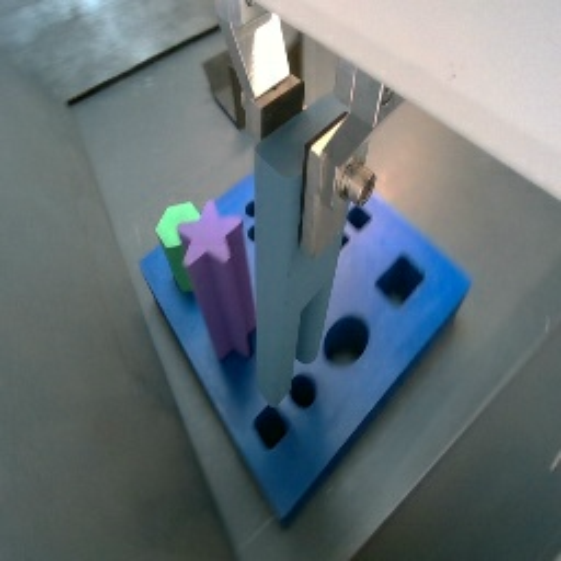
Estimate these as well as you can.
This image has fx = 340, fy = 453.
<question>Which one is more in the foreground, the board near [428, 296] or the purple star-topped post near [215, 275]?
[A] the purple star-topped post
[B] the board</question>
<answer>[A] the purple star-topped post</answer>
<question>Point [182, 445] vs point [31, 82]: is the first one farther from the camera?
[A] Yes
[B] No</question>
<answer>[B] No</answer>
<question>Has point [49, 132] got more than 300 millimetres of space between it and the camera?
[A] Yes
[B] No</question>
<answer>[A] Yes</answer>
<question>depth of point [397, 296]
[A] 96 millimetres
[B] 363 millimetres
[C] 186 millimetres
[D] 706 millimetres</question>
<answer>[B] 363 millimetres</answer>
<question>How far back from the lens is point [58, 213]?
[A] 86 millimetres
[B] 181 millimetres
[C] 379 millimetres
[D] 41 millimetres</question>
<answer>[C] 379 millimetres</answer>
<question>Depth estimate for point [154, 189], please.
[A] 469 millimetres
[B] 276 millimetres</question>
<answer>[A] 469 millimetres</answer>
